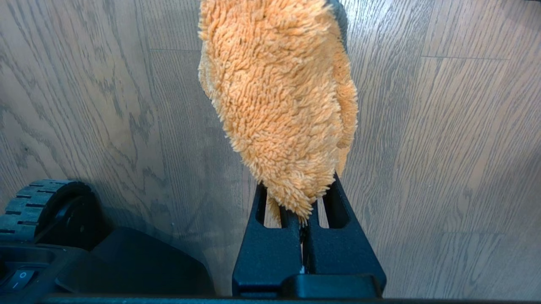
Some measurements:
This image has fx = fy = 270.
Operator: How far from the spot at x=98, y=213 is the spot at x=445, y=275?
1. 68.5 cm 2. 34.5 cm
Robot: 1
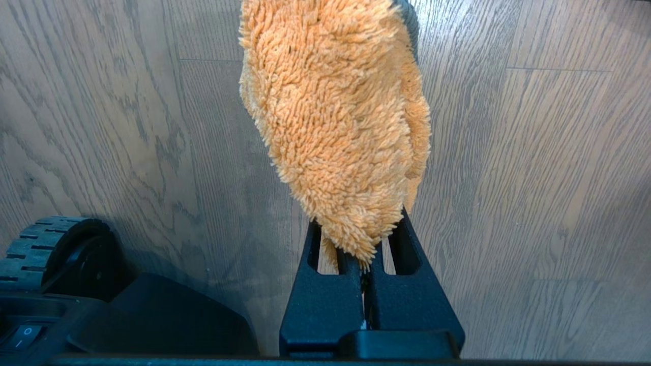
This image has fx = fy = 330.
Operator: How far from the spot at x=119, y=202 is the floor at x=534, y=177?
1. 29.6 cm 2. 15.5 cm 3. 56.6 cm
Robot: 3
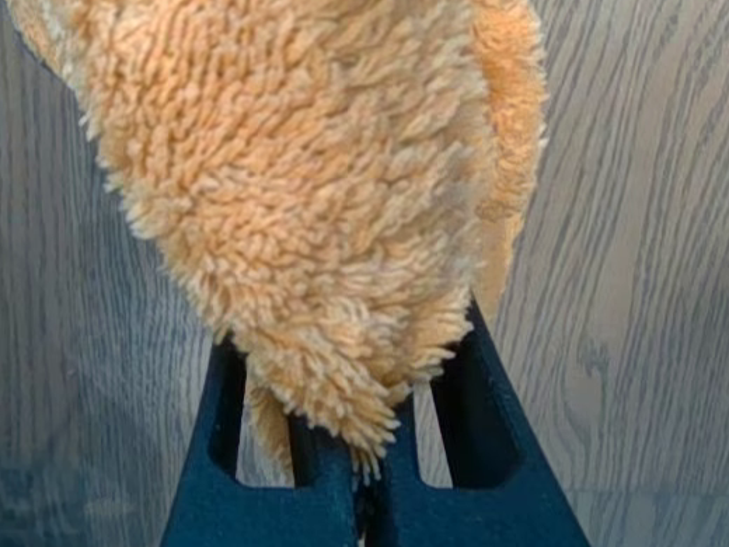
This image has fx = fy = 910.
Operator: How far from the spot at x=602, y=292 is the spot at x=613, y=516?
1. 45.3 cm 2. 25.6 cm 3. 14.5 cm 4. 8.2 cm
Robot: 3
